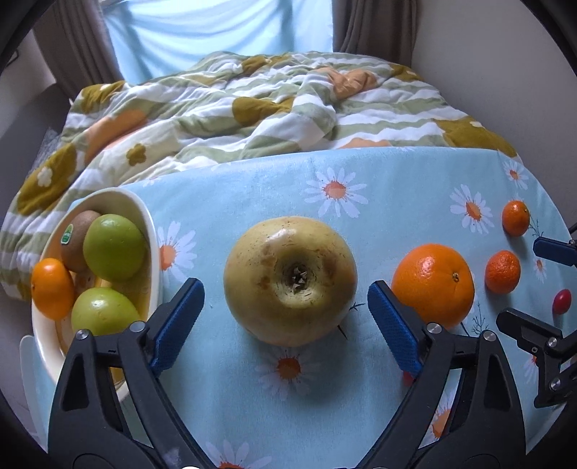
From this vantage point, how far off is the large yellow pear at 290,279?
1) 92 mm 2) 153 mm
1) 92 mm
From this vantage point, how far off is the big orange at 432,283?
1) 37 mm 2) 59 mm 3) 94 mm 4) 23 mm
3) 94 mm
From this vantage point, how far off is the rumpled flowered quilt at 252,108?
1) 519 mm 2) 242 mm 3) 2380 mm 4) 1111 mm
1) 519 mm
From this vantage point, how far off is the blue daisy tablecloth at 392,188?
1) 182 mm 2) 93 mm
1) 182 mm
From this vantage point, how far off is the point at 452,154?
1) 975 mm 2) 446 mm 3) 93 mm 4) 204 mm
4) 204 mm
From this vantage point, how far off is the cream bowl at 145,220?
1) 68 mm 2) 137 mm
2) 137 mm
